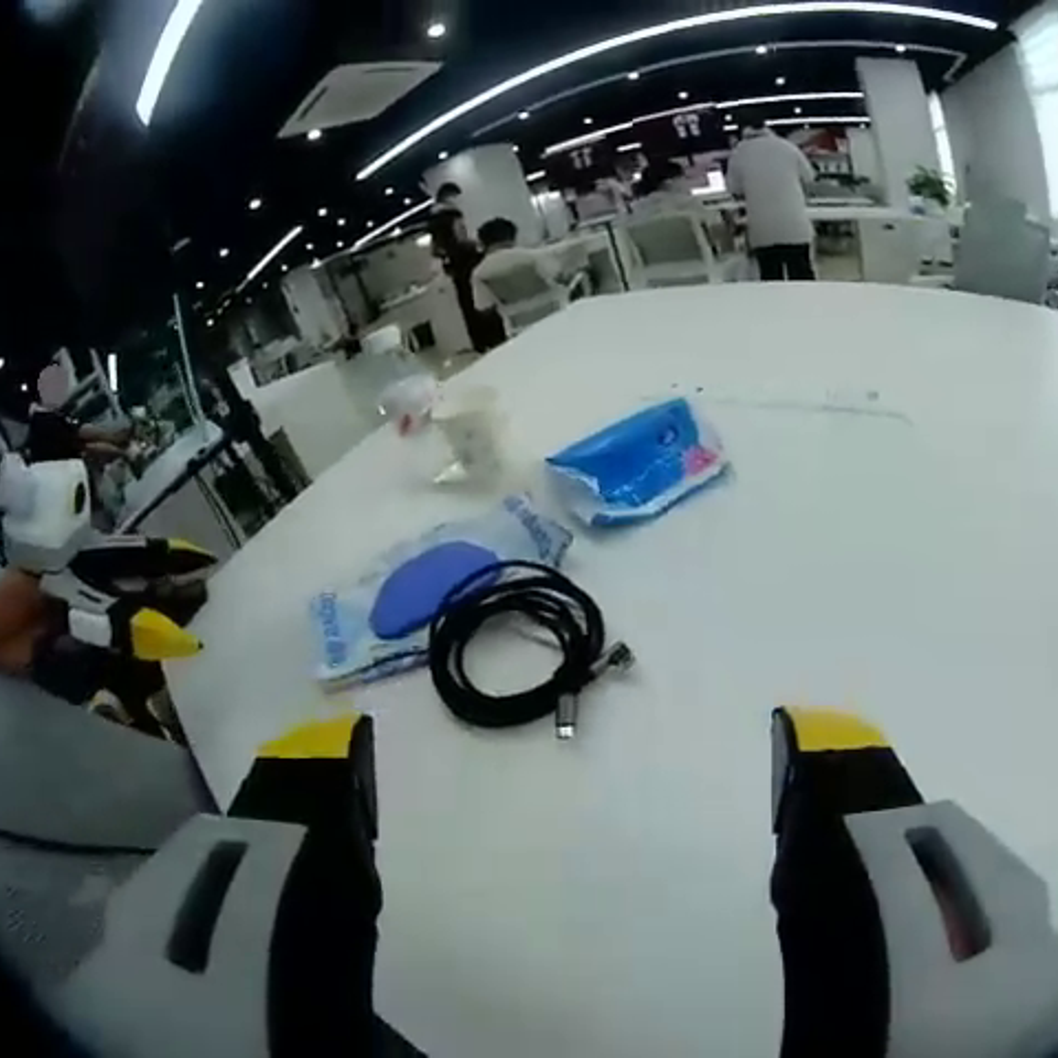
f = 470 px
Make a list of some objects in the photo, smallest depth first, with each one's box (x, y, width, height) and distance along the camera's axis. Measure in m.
- coiled black cable: [428, 560, 205, 178]; 0.292 m
- light blue plastic packet: [311, 496, 262, 194]; 0.324 m
- blue oval object: [368, 540, 130, 99]; 0.337 m
- light blue plastic packet: [547, 399, 183, 128]; 0.368 m
- office chair: [624, 212, 119, 75]; 2.080 m
- office chair: [476, 262, 113, 71]; 2.606 m

